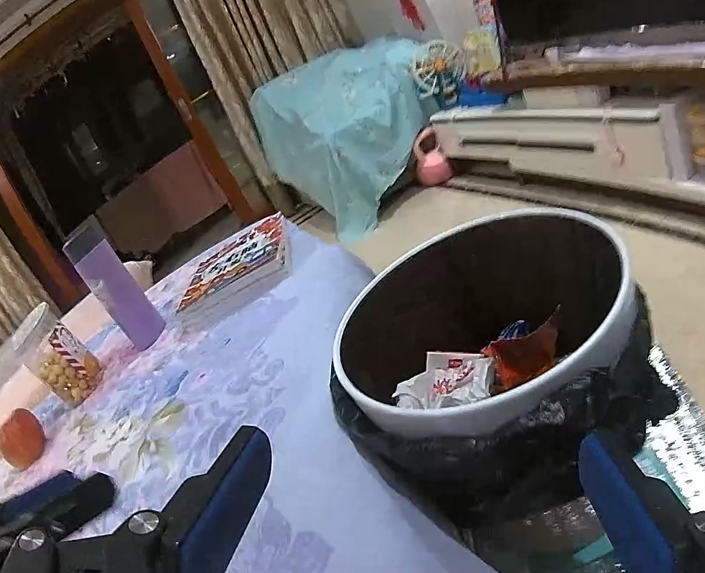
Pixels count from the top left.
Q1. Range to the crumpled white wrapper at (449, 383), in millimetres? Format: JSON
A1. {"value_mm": 293}

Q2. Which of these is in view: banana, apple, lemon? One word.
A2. Apple

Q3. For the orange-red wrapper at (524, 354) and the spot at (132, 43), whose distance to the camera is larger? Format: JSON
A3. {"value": "spot at (132, 43)"}

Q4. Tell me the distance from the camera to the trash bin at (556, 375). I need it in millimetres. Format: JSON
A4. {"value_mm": 182}

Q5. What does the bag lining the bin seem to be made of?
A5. It seems to be made of thin plastic.

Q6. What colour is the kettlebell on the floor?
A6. The kettlebell is pink.

